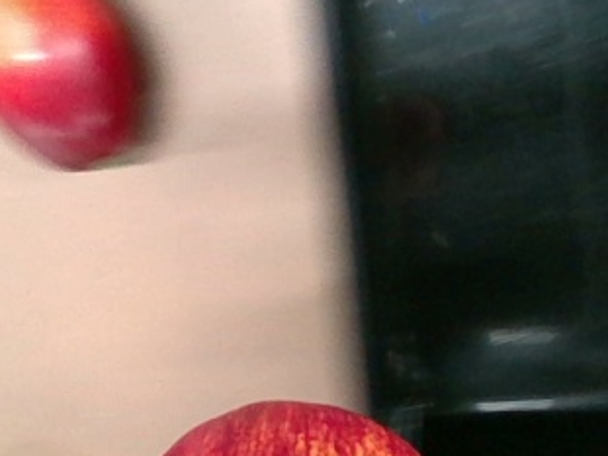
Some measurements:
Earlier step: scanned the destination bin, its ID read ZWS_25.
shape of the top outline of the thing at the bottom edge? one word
Curved
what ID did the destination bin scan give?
It read ZWS_25
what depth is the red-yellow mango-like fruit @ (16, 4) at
275 millimeters.
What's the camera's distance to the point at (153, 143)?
336 millimeters.
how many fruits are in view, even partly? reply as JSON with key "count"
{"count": 2}
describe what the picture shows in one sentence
Two red fruits, both cut off by the frame, are seen against a pale beige surface with a dark, shiny area on the right.
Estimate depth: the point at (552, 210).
319 millimeters.
